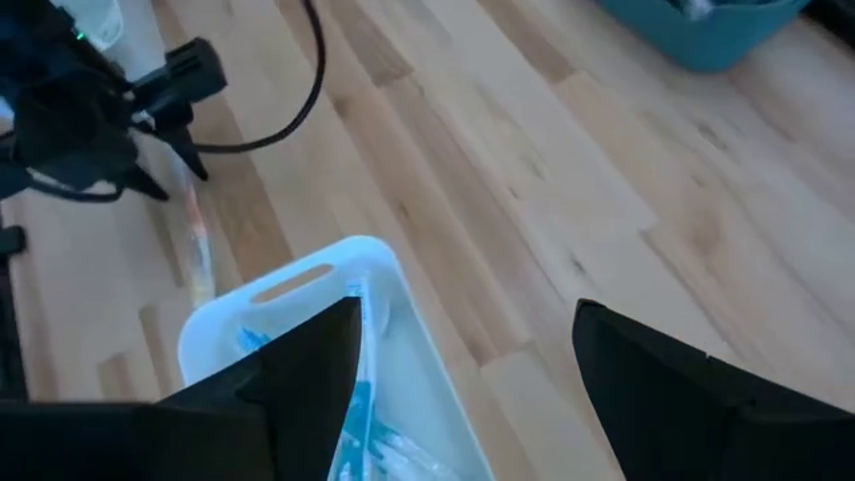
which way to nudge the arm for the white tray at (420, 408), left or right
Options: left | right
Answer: left
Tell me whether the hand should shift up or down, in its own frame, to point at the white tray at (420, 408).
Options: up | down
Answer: down
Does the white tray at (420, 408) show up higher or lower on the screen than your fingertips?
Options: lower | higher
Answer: lower
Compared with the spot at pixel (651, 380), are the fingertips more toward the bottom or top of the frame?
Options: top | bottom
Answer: top
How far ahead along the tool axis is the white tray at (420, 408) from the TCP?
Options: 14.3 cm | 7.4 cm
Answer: 14.3 cm
